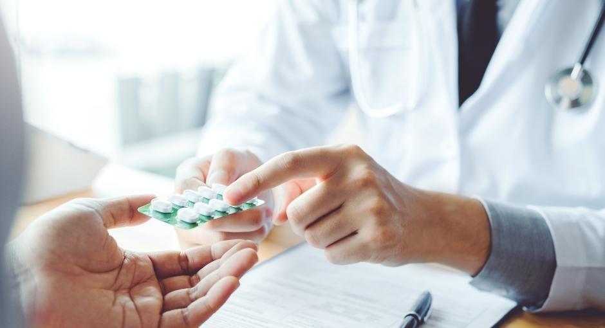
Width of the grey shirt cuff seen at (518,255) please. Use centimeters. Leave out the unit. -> 8.2
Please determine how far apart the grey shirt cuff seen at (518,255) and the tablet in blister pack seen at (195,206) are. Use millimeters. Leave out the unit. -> 255
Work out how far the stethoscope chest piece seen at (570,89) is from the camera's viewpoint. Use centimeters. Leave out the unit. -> 74.0
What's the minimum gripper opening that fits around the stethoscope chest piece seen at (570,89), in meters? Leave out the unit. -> 0.042
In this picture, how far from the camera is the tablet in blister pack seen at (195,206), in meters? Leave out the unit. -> 0.594
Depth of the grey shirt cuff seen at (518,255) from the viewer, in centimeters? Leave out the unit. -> 66.3
